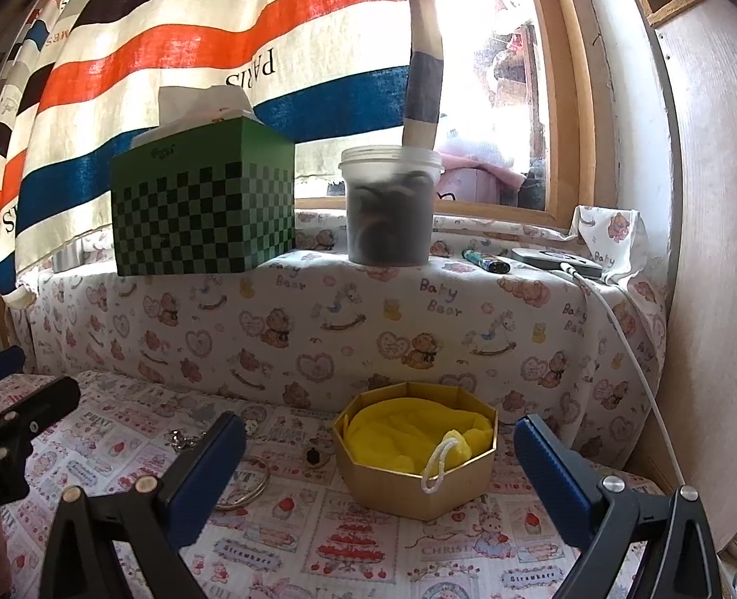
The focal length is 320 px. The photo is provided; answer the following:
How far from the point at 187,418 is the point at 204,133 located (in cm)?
26.5

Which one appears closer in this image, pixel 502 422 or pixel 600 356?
pixel 600 356

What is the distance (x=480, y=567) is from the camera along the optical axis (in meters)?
0.126

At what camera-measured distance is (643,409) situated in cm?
22.6

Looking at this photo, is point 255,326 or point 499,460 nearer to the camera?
point 499,460

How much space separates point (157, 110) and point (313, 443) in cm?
41.0

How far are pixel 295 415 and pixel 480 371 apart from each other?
0.180 metres

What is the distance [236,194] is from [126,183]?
0.458ft

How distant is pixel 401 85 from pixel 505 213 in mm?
218

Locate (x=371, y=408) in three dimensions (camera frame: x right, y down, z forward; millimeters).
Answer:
(2, 91, 253)

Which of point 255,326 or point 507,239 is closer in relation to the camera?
point 255,326

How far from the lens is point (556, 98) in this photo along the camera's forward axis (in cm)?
32.3

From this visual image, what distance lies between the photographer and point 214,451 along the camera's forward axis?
7.8cm

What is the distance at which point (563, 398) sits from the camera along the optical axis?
0.855ft

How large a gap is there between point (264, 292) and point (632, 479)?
390mm

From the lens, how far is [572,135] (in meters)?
0.332

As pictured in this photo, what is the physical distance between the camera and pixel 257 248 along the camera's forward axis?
269 millimetres

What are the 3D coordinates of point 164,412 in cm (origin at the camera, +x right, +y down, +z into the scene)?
(-21.4, 11.2, 26.5)

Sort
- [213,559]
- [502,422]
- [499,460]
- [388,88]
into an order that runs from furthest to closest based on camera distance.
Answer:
[502,422]
[388,88]
[499,460]
[213,559]

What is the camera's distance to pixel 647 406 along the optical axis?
0.721ft

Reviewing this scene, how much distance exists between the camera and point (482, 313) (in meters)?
0.246

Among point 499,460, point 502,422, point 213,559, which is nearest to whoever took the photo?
point 213,559

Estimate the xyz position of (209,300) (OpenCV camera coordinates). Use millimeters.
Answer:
(-155, -2, 283)
